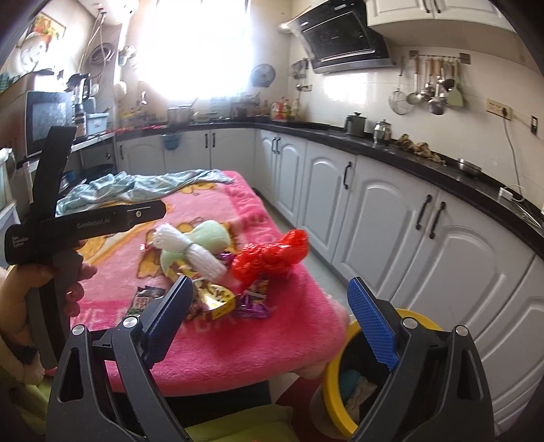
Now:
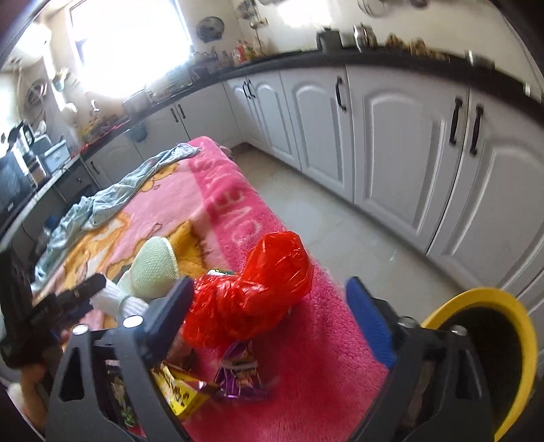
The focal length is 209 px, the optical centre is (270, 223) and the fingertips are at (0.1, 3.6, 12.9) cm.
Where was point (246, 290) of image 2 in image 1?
[281, 246]
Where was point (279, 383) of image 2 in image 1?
[276, 309]
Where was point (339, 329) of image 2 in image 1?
[312, 292]
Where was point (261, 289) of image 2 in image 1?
[289, 246]
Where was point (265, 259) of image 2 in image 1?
[292, 236]
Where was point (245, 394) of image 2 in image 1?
[256, 310]
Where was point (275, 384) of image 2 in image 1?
[274, 309]
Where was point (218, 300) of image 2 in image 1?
[264, 249]
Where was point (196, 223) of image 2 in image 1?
[234, 225]
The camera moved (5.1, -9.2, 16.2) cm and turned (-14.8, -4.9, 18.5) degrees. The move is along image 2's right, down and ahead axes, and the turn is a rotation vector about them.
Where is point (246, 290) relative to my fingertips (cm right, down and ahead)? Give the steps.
Match in image 1: (281, 246)
Lens distortion: small
Corrected for the turn = (281, 246) rotated by (14.8, 4.9, -18.5) degrees = (297, 185)
Shift in y = 185 − 290 = -105 px
Pixels from centre = 185 − 223 = -38 px
Depth = (focal length × move down − pixels from centre × move ahead) ÷ shift = (209 × (-9.2) − (-38) × 16.2) ÷ (-105) = (-1922.8 − (-615.6)) ÷ (-105) = -1307.2 ÷ (-105) = 12.4 cm
Right of the camera ≈ -1.4 cm
Down from the camera ≈ 4.2 cm
Offset = (right, down, depth) − fingertips = (-1.4, 4.2, 12.4) − (0.1, 3.6, 12.9) = (-1.5, 0.6, -0.5) cm
If I closed now, would that point be between the fingertips? yes
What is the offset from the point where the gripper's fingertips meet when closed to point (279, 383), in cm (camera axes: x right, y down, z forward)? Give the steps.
Match in image 1: (276, 309)
Lens distortion: too large to triangulate
Depth by eye ≈ 12.9 cm
Right of the camera ≈ 0.7 cm
Down from the camera ≈ 12.6 cm
Offset = (right, down, depth) − fingertips = (0.7, 12.6, 12.9) − (0.1, 3.6, 12.9) = (0.6, 9.0, 0.0) cm
If I closed now, would that point be between the fingertips? no
